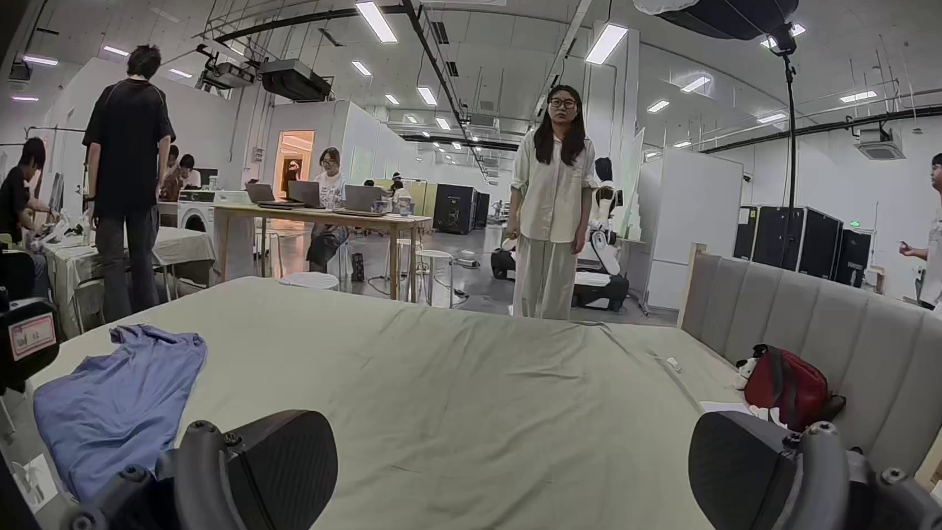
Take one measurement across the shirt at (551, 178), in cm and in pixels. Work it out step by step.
Real span ≈ 54.7 cm
Endpoints: (544, 240), (556, 139)
Span in the image = √((556 - 544)² + (240 - 139)²) = 102 px
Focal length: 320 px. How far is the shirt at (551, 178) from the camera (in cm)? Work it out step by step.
Depth = focal length · real span / span in the image = 320 · 54.7 / 102 = 171.6 cm
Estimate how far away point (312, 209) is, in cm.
196.0
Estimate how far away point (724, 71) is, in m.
5.43
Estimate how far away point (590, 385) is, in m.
0.74
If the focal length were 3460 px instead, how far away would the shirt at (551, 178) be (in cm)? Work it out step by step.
Depth = focal length · real span / span in the image = 3460 · 54.7 / 102 = 1855.5 cm
